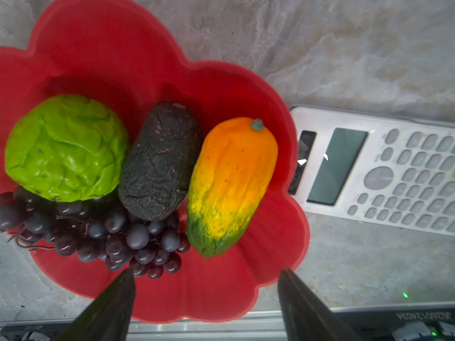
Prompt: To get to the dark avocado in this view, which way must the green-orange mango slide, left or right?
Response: Left

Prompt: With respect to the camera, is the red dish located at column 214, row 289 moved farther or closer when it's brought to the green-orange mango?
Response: Closer

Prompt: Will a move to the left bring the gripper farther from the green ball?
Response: No

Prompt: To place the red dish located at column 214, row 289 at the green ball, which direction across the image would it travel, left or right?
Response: Left

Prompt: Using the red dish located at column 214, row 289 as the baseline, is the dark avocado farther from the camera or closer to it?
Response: Closer

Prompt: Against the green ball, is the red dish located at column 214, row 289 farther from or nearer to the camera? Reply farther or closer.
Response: Farther

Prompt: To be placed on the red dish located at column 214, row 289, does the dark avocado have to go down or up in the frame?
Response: Down

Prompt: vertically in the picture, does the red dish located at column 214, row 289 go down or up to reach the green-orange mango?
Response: Up

